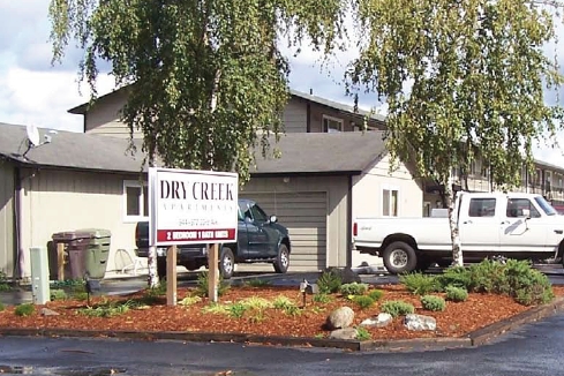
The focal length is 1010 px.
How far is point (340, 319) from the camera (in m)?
12.734
